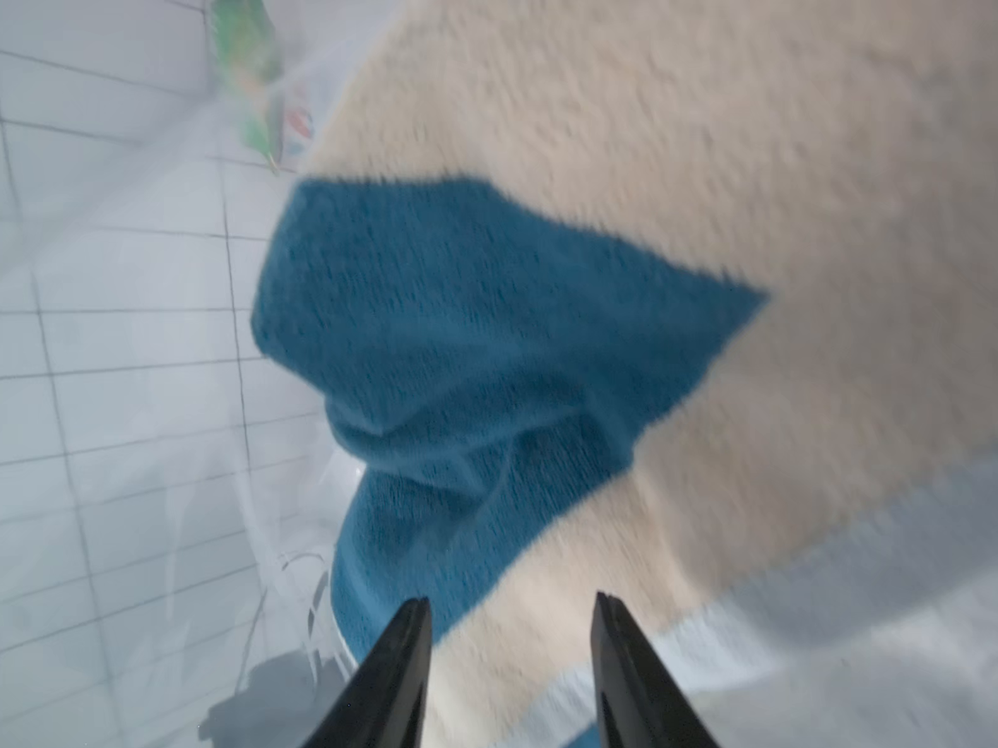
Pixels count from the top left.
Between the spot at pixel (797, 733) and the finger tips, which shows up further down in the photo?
the spot at pixel (797, 733)

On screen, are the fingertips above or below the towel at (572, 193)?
below

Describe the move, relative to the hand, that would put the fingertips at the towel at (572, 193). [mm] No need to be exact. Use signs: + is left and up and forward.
(-11, +81, +24)

